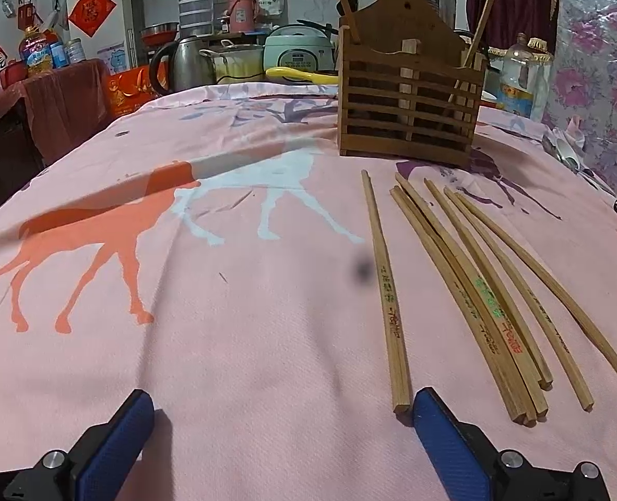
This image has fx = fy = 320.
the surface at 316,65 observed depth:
84.7 centimetres.
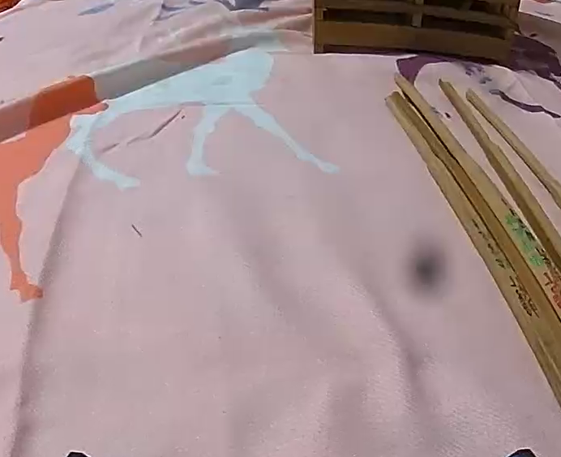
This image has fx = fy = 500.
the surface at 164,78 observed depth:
29.8 centimetres.
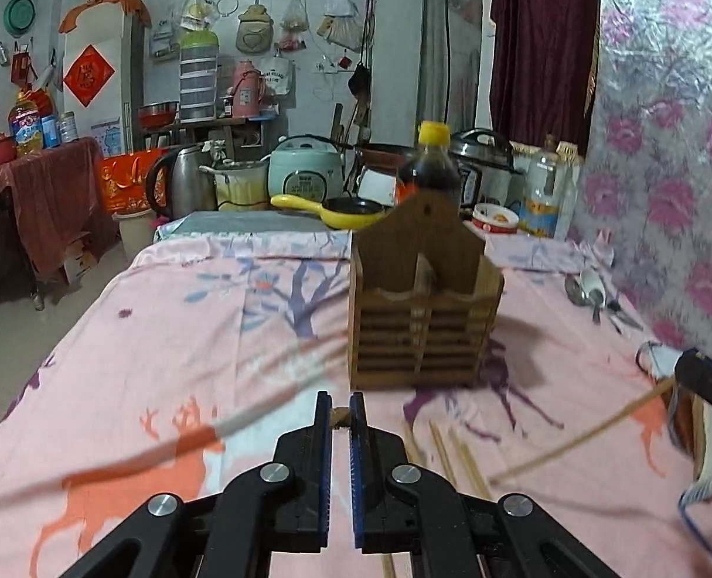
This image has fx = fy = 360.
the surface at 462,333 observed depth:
35.5 centimetres.
